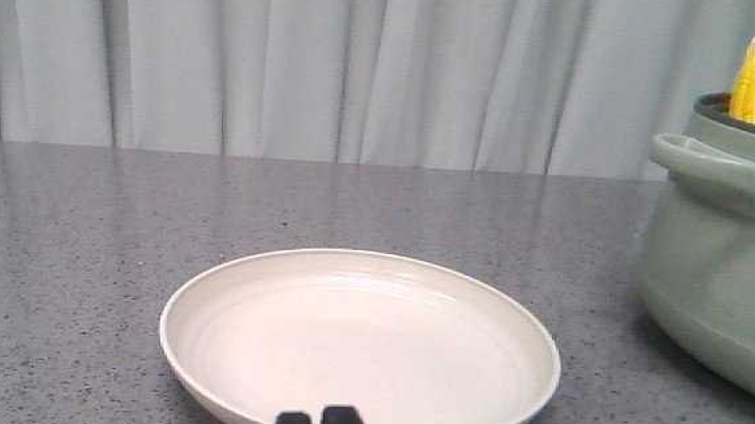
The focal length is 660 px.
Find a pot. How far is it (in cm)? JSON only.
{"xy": [696, 260], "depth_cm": 34.2}
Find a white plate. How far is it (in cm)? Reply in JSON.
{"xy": [444, 367], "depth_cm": 34.3}
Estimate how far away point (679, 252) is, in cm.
35.3
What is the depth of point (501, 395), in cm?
32.0
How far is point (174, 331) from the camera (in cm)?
33.0
